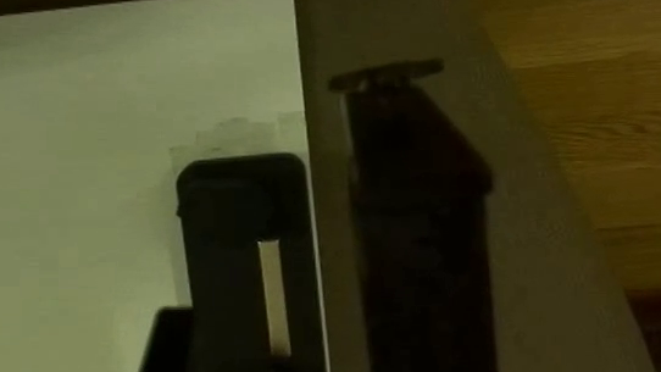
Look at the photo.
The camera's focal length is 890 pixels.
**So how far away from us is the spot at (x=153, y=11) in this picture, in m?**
about 0.405 m

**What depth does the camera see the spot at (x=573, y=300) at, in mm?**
about 436 mm

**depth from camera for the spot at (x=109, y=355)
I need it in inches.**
about 17.3 in

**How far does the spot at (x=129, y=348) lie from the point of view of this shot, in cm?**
about 43.9 cm

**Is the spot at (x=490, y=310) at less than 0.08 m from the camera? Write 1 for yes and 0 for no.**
0

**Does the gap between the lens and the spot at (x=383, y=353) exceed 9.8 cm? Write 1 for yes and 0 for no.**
1

